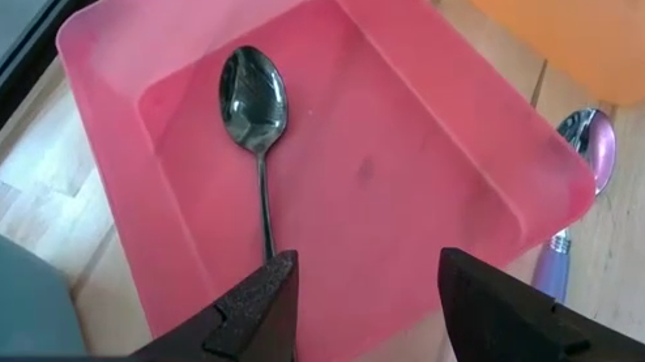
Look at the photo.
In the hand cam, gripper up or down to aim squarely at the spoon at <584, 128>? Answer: Up
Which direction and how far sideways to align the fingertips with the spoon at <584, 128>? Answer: Right 123 mm
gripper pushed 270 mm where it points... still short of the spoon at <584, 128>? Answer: Nope
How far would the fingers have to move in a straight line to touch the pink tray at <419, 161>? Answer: Around 154 mm
